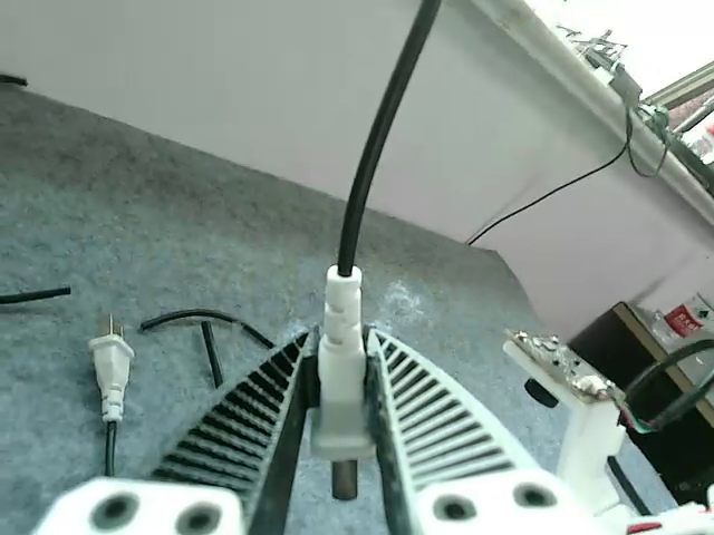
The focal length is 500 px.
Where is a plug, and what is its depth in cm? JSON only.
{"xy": [113, 353], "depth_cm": 23.8}
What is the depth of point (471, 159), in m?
0.573
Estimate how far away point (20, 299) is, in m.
0.243
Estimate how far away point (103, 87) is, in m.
0.386
